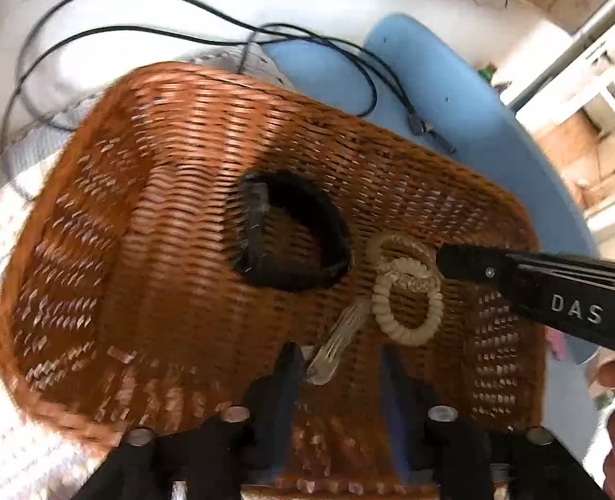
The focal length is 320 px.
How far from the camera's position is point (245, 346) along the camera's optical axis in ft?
0.54

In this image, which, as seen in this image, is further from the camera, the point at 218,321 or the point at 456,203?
the point at 456,203

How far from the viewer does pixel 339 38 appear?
340mm

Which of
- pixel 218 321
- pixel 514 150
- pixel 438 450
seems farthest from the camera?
pixel 514 150

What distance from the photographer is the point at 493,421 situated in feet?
0.53

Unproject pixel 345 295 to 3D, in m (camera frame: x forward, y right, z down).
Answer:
(0.186, 0.022, 0.027)

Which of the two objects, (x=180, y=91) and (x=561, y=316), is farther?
(x=180, y=91)

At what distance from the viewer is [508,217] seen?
0.20m

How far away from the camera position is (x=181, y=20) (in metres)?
0.21

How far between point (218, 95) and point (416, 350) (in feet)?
0.64

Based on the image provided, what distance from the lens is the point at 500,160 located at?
0.26 meters

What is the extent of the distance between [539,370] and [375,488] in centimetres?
12.6

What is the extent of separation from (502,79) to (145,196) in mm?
1093

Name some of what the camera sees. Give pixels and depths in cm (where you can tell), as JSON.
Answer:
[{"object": "silver hair clip", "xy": [339, 342], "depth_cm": 17.0}, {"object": "brown wicker basket", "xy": [149, 245], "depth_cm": 17.1}, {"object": "cream coil ring", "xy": [405, 306]}, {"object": "black band", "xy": [292, 233]}]

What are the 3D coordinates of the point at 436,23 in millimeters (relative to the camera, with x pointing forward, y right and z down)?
(398, 196, -372)

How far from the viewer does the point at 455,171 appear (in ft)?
0.61

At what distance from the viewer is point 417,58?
0.28m

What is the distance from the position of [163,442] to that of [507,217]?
9.11 inches
